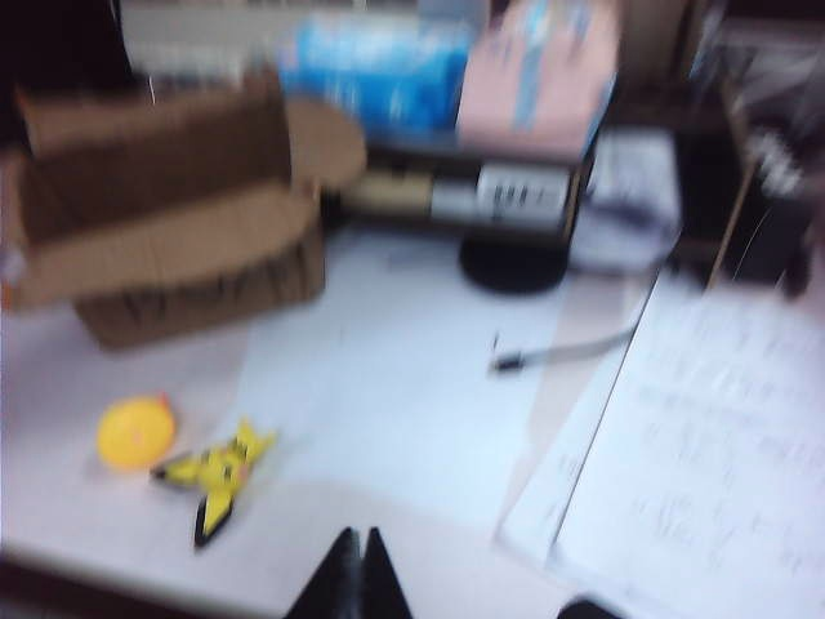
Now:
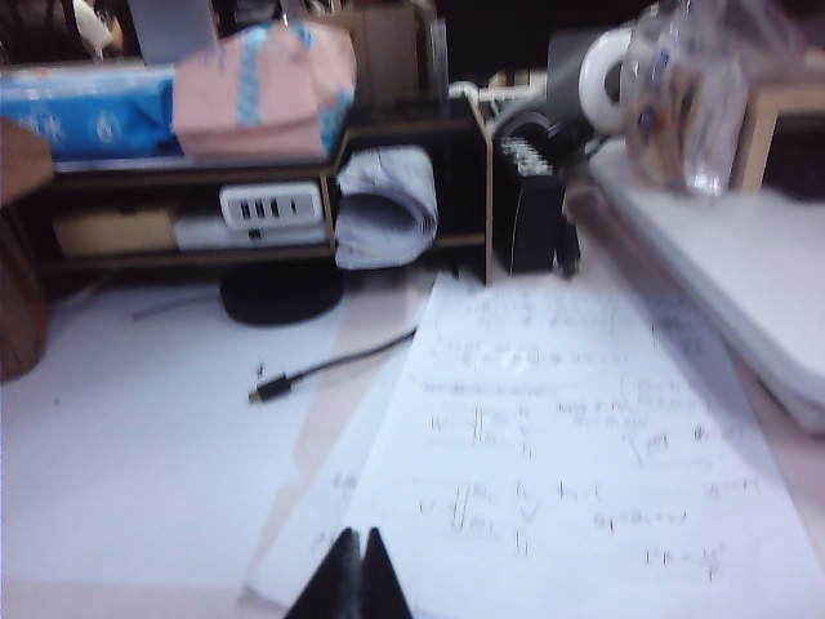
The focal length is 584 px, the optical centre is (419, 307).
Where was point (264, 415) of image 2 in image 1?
[500, 388]
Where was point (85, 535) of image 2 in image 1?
[379, 458]
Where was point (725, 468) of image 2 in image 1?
out of view
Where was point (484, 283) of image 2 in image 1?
[703, 286]
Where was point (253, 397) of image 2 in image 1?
[491, 370]
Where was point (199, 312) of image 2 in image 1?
[439, 268]
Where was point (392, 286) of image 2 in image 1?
[611, 274]
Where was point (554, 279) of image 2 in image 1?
[778, 294]
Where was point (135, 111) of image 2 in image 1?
[423, 89]
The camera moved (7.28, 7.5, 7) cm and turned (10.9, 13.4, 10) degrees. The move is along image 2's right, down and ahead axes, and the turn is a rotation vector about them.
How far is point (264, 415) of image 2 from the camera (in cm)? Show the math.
Match in image 1: (500, 388)
Lens distortion: small
Without the rotation = (500, 388) rotated by (-10.9, -13.4, -10) degrees = (387, 500)
Disparity in x = 387 - 264 = 123 px
Pixels from centre = 387 - 419 = -32 px
Depth = (focal length * move right - pixels from centre * move ahead) / disparity = (584 * 7.28 - (-32) * 7) / 123 = (4251.52 - (-224)) / 123 = 4475.52 / 123 = 36.4 cm
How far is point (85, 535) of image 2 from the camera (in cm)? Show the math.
Match in image 1: (379, 458)
Lens distortion: small
Without the rotation = (379, 458) rotated by (-10.9, -13.4, -10) degrees = (270, 612)
Disparity in x = 270 - 85 = 185 px
Pixels from centre = 270 - 419 = -149 px
Depth = (focal length * move right - pixels from centre * move ahead) / disparity = (584 * 7.28 - (-149) * 7) / 185 = (4251.52 - (-1043)) / 185 = 5294.52 / 185 = 28.6 cm
